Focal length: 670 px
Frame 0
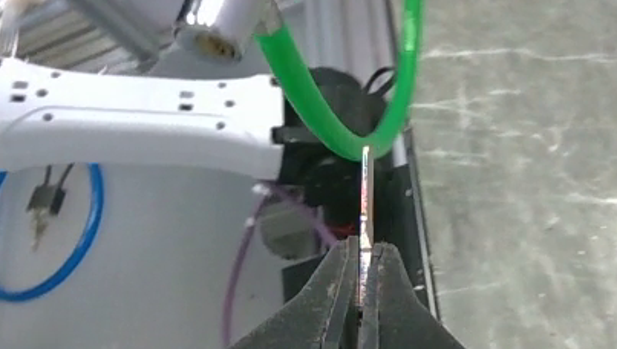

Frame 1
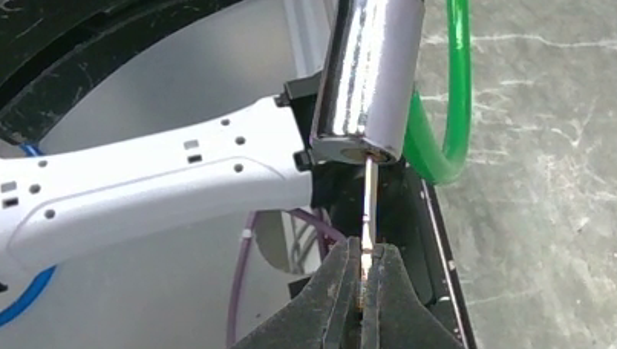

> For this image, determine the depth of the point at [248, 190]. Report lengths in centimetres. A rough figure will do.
42cm
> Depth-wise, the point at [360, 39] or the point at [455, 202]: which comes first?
the point at [360, 39]
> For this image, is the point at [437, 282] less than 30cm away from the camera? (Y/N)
N
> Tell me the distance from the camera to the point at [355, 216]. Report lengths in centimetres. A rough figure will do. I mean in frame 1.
47cm
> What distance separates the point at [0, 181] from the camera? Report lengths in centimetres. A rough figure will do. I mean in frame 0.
83cm
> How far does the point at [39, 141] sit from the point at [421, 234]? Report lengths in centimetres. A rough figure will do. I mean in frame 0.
30cm
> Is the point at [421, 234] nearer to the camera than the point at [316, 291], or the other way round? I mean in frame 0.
the point at [316, 291]
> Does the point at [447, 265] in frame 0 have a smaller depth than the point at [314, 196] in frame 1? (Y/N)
N
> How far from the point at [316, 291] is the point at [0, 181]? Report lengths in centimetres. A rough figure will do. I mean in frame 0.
81cm
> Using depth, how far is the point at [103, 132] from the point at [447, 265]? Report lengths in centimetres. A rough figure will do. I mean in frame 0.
28cm
